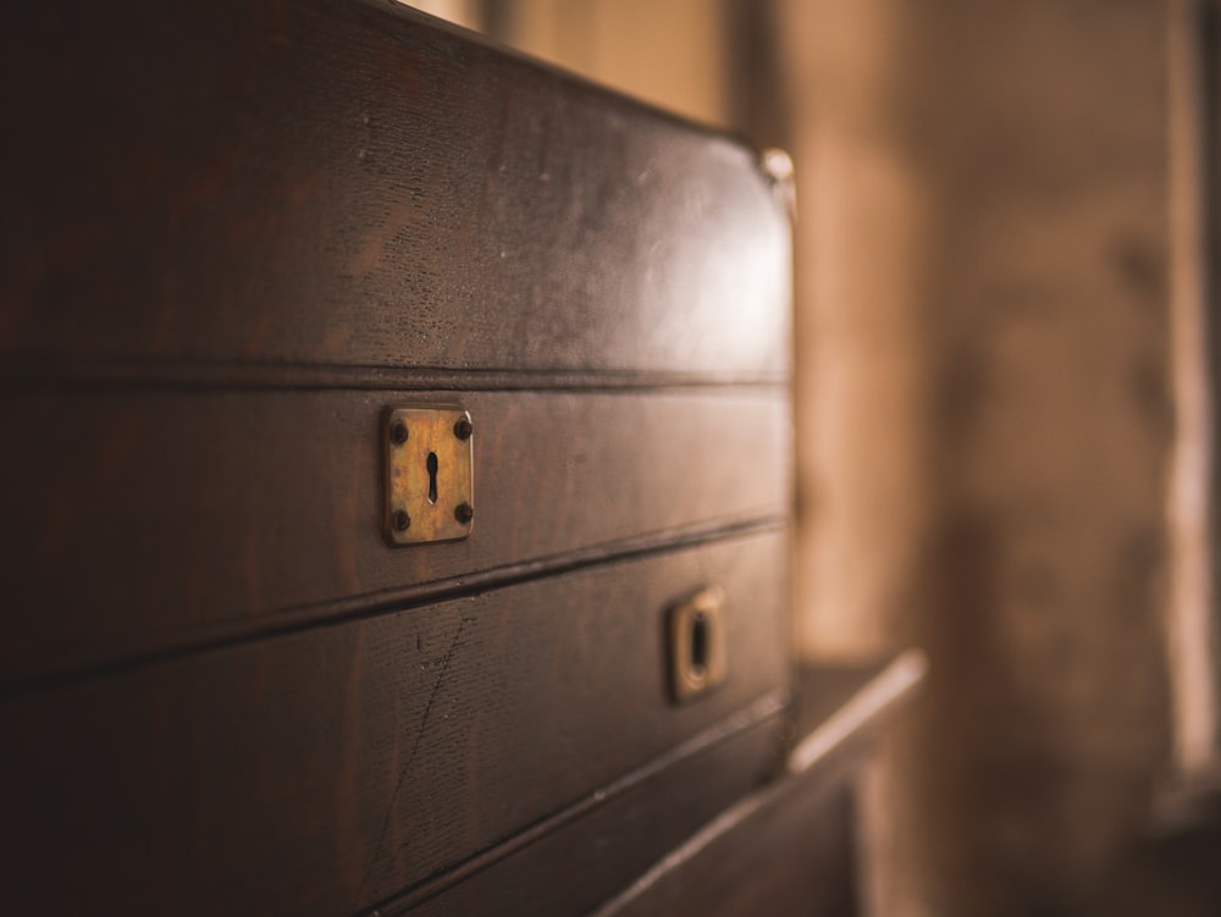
How much does the brass keyhole plate at pixel (427,474) measure along its longest side?
[A] 3.4 centimetres
[B] 1.8 centimetres
A
